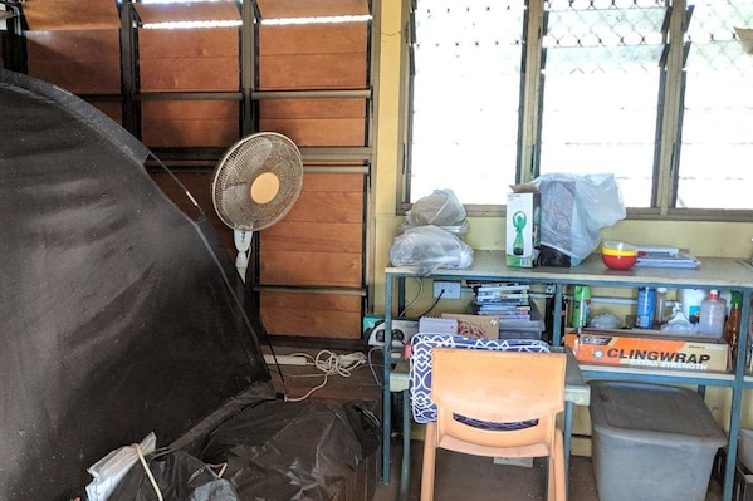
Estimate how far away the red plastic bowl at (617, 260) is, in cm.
292.6
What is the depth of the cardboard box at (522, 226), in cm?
298.2
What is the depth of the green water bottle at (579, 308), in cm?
317.8
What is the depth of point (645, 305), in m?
3.13
